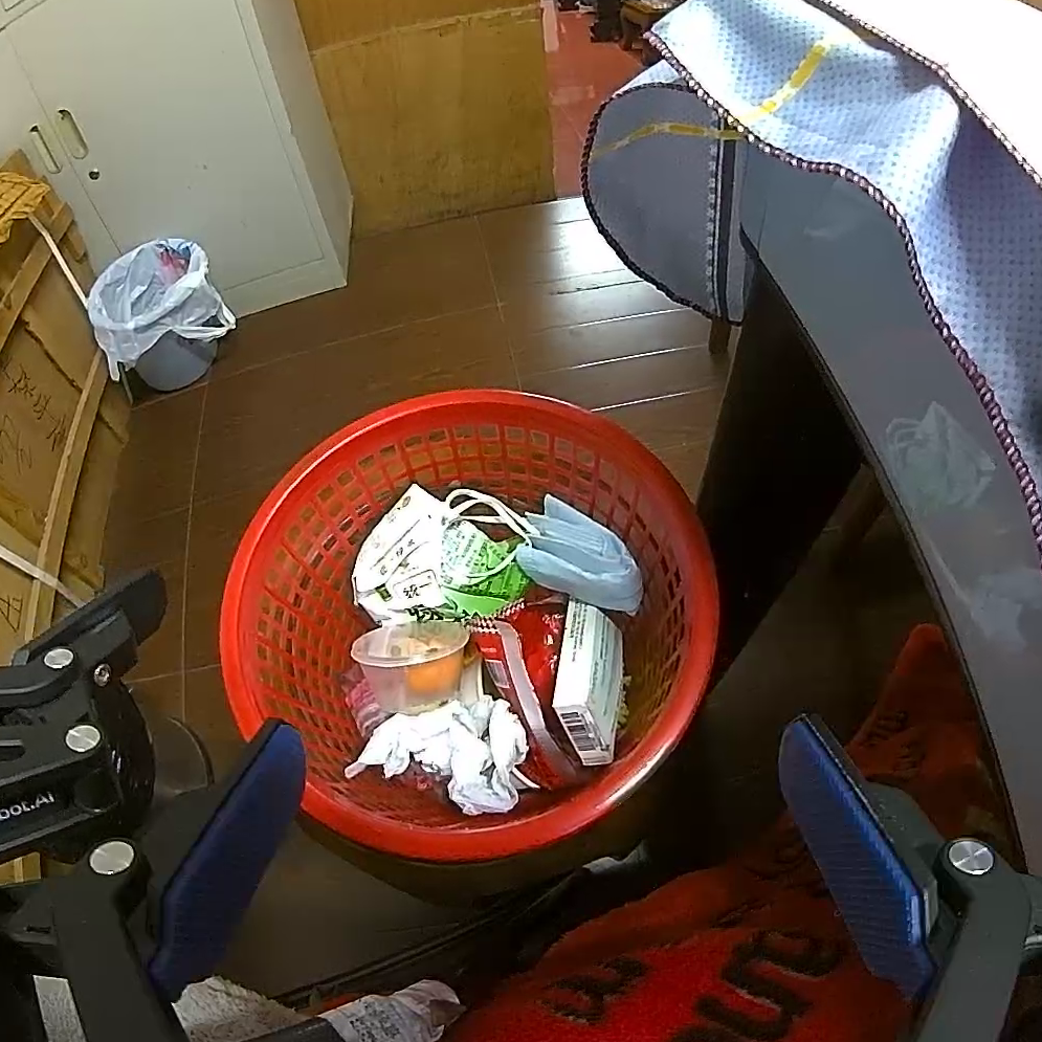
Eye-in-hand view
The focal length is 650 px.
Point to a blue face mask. <579, 558>
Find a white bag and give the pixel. <165, 317>
